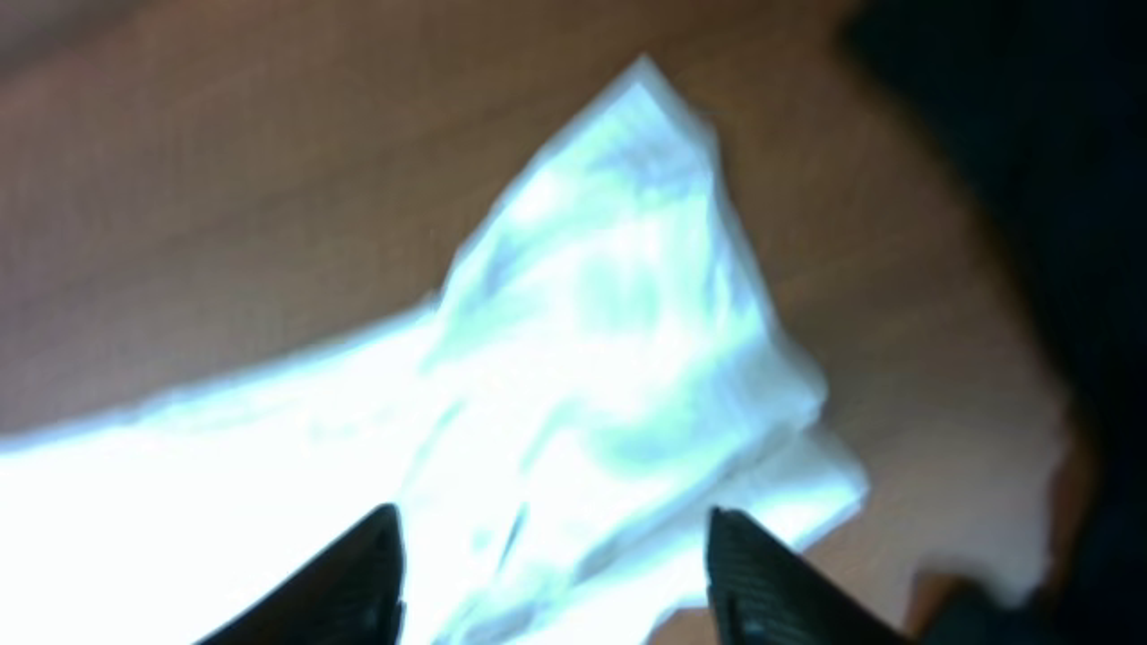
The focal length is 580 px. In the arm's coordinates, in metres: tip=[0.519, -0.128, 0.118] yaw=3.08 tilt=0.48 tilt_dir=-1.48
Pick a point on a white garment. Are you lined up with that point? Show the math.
White garment: at (583, 402)
Going straight down, the gripper lands at: (594, 429)
Offset right in the picture ≈ -0.005 m
Offset up in the picture ≈ 0.010 m
Picture right, in the arm's axes = (cos(yaw), sin(yaw)) = (cos(3.08), sin(3.08)) = (-0.998, 0.062)
Picture up, in the arm's axes = (-sin(yaw), cos(yaw)) = (-0.062, -0.998)
Move = offset right × picture right + offset up × picture up = -0.005 × (-0.998, 0.062) + 0.010 × (-0.062, -0.998) = (0.004, -0.010) m
Target = tip + move = (0.519, -0.128) + (0.004, -0.010) = (0.523, -0.138) m
Length of the move = √(0.004² + (-0.010)²) = 0.011 m
Lined up (within 0.02 m)? 0.011 < 0.02, so yes
